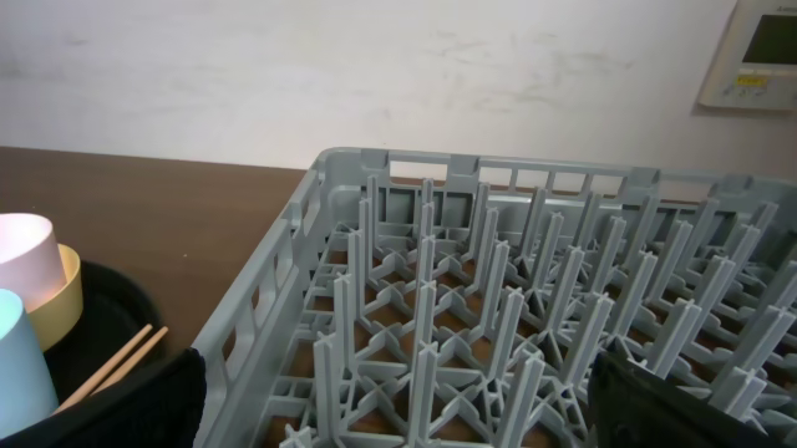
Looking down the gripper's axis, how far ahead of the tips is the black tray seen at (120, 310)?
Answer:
8.1 inches
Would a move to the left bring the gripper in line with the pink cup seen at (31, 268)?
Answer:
yes
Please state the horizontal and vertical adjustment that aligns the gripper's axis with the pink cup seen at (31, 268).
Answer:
9.8 inches left and 2.8 inches down
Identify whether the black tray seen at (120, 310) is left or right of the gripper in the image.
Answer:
left
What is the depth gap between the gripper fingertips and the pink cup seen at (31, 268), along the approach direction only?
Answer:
6.4 inches
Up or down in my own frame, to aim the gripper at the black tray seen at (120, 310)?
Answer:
down
